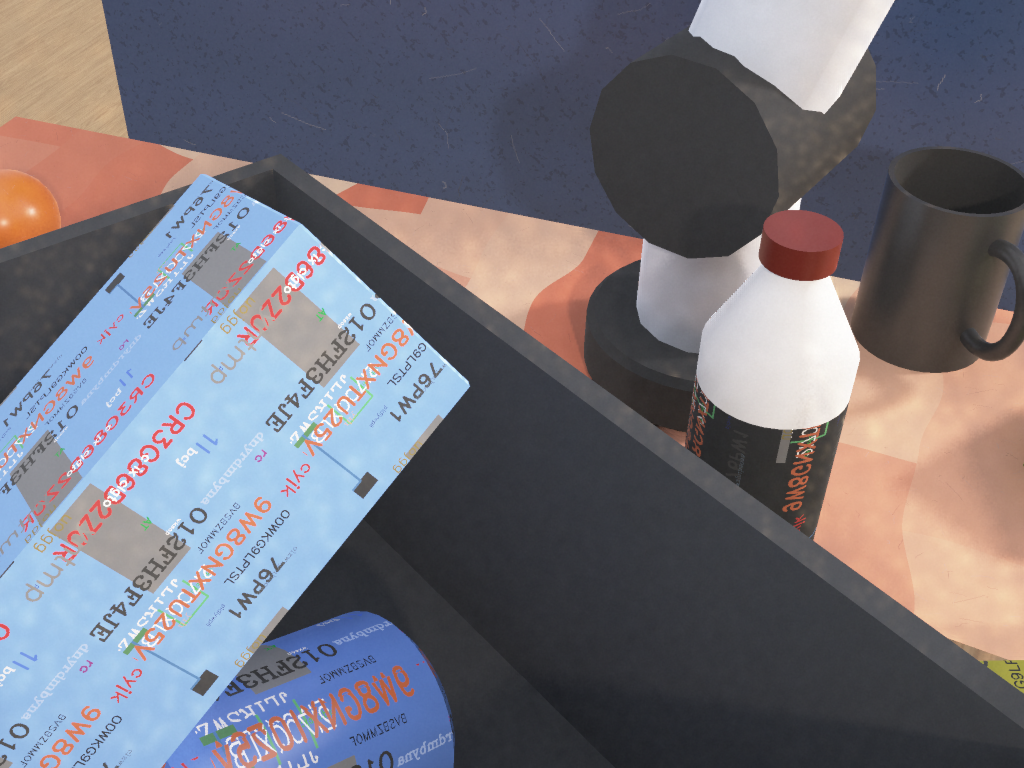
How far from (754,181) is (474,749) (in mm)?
272

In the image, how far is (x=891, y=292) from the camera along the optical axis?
0.67 metres

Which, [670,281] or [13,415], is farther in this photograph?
[670,281]

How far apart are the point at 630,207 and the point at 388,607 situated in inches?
8.76

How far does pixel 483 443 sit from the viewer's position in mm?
455

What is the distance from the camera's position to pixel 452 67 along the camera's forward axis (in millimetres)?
918

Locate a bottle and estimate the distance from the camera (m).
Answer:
[778,372], 0.466 m

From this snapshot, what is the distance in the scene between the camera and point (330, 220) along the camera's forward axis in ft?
1.58

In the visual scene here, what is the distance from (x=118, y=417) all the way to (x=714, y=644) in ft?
0.67

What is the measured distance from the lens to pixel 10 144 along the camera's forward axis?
2.841 feet

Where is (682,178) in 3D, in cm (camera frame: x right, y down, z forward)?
(7.9, -9.5, 56.0)

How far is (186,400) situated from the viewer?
28.3 cm

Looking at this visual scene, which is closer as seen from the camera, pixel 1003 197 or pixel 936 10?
pixel 1003 197

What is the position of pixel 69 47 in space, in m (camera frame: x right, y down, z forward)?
(-1.105, -0.840, 3.016)

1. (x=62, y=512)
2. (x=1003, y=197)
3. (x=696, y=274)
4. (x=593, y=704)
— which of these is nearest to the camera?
(x=62, y=512)

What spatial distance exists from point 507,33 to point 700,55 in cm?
38.3

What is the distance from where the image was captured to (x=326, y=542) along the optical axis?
0.32 metres

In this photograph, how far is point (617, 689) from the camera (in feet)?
1.48
